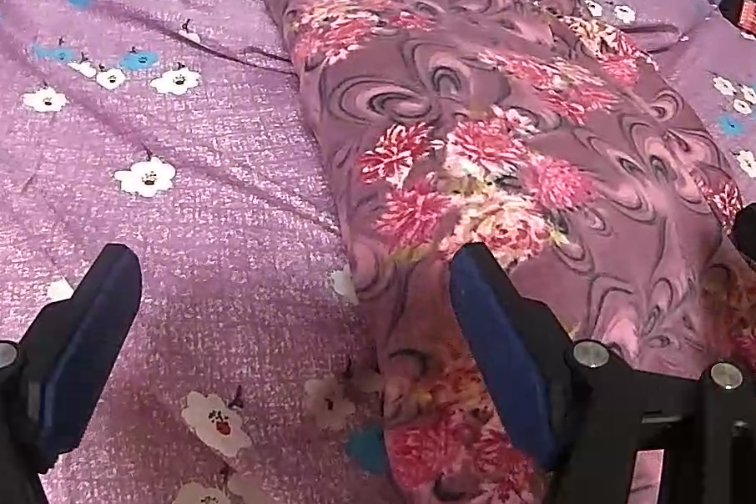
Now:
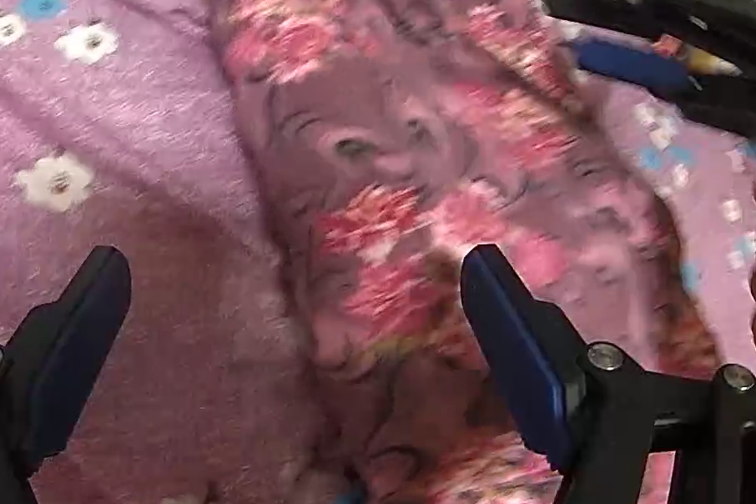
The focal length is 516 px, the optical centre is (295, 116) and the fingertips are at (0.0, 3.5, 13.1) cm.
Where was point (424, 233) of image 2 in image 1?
[438, 154]
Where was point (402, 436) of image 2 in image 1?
[412, 338]
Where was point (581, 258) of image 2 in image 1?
[613, 190]
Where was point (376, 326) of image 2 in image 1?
[396, 239]
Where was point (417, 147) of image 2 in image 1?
[443, 89]
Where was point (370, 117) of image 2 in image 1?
[402, 73]
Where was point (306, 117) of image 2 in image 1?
[349, 83]
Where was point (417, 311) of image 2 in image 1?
[429, 221]
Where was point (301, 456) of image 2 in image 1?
[331, 373]
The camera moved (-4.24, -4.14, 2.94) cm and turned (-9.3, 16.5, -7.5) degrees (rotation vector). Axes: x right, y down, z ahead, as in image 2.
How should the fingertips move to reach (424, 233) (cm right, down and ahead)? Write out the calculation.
In image 1: (438, 154)
Lens distortion: small
Without the rotation = (438, 154) rotated by (9.3, -16.5, 7.5) degrees = (285, 78)
Disparity in y = 78 - 233 = -155 px
Pixels from centre = 78 - 116 = -38 px
Depth = (focal length * move down - pixels from centre * move ahead) / disparity = (516 * (-4.14) - (-38) * 2.94) / (-155) = (-2136.24 - (-111.72)) / (-155) = -2024.52 / (-155) = 13.1 cm
Right of the camera ≈ 3.4 cm
Down from the camera ≈ 3.1 cm
Offset = (right, down, depth) - fingertips = (3.4, 3.1, 13.1) - (0.0, 3.5, 13.1) = (3.4, -0.4, 0.0) cm
Is that point where the fingertips would close? maybe
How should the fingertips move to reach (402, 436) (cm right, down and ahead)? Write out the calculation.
In image 1: (412, 338)
Lens distortion: too large to triangulate
Estimated depth ≈ 11.1 cm
Right of the camera ≈ 2.7 cm
Down from the camera ≈ 8.1 cm
Offset = (right, down, depth) - fingertips = (2.7, 8.1, 11.1) - (0.0, 3.5, 13.1) = (2.7, 4.6, -2.0) cm
Is that point where the fingertips would close? no
